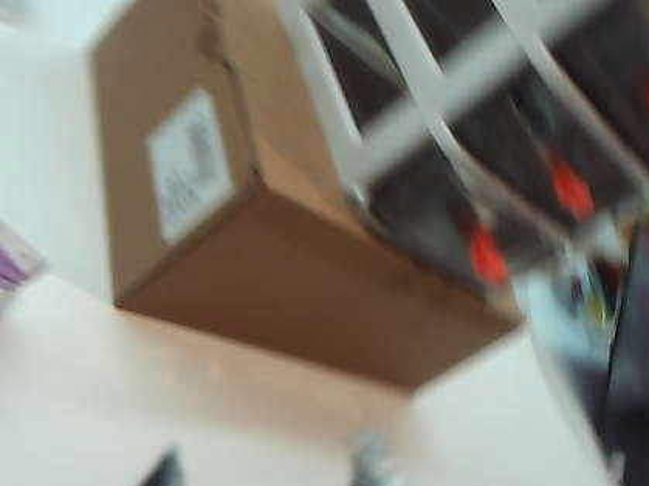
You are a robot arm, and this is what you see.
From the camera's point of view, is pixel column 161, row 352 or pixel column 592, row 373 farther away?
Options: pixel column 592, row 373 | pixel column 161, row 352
pixel column 592, row 373
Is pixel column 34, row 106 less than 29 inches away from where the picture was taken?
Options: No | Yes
Yes
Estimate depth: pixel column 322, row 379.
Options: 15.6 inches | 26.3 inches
15.6 inches
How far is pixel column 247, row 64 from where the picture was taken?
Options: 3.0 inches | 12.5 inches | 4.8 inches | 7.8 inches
12.5 inches
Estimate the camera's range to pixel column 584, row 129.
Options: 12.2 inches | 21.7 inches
12.2 inches
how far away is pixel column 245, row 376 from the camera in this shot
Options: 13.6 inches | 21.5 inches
13.6 inches
